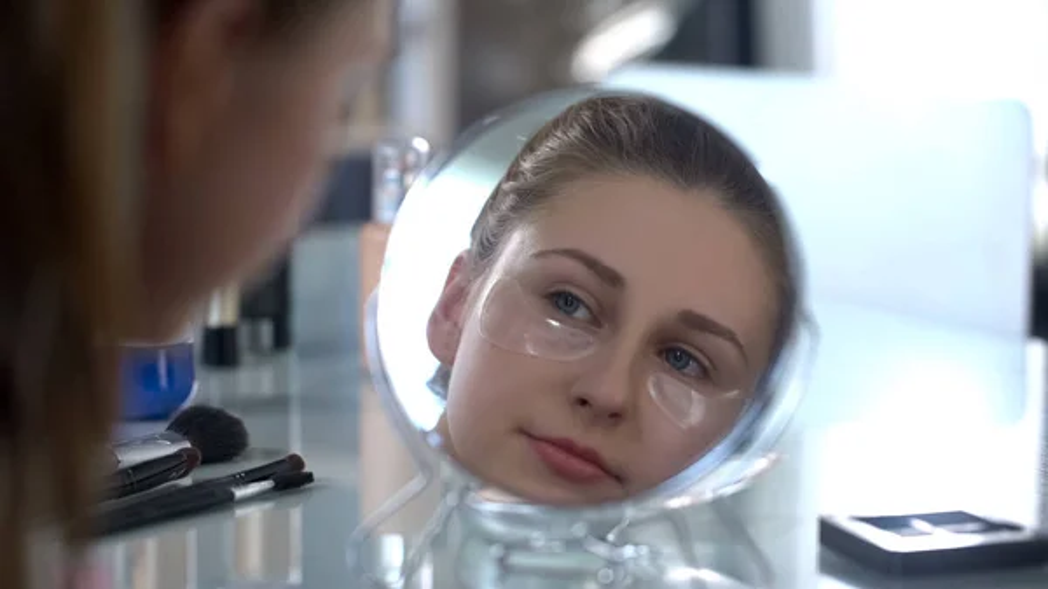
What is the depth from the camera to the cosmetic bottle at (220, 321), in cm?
119.3
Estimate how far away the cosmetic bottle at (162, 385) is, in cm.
85.7
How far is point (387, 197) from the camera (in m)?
1.080
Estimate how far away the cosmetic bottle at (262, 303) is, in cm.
125.6
